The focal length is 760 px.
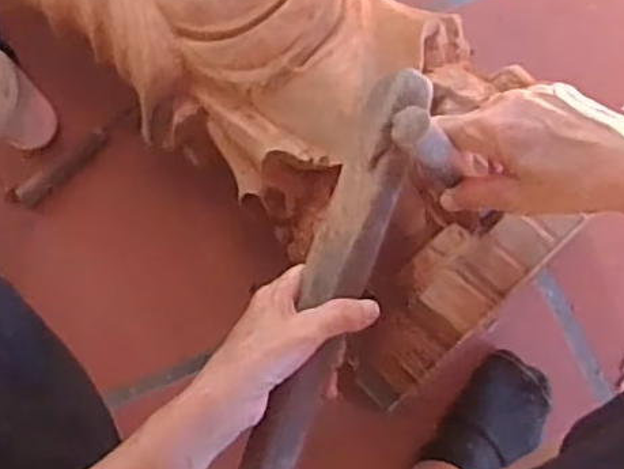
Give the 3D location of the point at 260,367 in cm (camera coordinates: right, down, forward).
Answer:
(-3.2, 8.3, 47.4)

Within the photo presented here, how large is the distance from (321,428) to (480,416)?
14.7 cm

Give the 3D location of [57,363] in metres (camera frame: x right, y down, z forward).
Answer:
(-0.165, 0.084, 0.487)

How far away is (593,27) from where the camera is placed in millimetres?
888

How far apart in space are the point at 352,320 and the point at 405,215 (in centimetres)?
10.8

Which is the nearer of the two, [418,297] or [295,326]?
[295,326]

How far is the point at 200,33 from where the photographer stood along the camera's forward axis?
25.46 inches

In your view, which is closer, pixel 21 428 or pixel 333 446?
pixel 21 428

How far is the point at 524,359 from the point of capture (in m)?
0.765

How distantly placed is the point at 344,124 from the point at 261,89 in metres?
0.081

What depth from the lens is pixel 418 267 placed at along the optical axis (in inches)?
22.03

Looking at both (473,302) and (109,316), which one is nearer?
(473,302)

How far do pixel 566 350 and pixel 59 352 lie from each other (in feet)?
1.631

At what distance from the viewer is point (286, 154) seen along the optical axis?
23.57 inches

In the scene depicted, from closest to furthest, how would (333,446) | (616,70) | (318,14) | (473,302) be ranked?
(473,302), (318,14), (333,446), (616,70)

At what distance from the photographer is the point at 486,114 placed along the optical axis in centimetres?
44.7

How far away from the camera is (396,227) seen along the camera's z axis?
0.576m

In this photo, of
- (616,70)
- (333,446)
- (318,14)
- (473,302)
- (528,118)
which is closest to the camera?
(528,118)

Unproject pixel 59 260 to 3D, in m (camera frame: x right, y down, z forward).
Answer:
(-0.274, 0.028, 0.815)

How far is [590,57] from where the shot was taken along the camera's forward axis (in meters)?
0.883

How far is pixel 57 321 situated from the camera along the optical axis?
32.75 inches

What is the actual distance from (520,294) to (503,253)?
0.809ft

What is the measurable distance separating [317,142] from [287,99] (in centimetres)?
4.6
